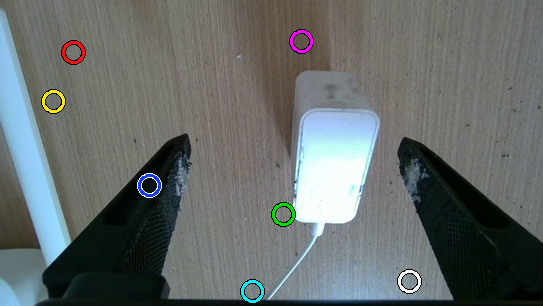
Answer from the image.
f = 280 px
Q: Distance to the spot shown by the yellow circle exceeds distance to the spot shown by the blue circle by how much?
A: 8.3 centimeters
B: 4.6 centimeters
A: A: 8.3 centimeters
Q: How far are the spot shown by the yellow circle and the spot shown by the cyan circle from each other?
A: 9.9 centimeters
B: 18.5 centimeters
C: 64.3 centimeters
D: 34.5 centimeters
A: B: 18.5 centimeters
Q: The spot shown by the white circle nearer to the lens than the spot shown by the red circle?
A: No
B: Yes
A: A: No
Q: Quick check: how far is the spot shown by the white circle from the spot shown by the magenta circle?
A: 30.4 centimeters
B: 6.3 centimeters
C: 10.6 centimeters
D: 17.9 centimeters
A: D: 17.9 centimeters
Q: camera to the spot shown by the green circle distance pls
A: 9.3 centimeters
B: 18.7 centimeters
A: B: 18.7 centimeters
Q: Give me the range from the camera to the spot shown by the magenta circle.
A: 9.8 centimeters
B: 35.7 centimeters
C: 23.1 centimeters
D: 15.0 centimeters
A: D: 15.0 centimeters
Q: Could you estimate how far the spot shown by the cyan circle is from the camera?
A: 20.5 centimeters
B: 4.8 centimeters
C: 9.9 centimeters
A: A: 20.5 centimeters
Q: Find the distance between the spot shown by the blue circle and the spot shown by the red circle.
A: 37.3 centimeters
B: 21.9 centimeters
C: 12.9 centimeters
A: C: 12.9 centimeters
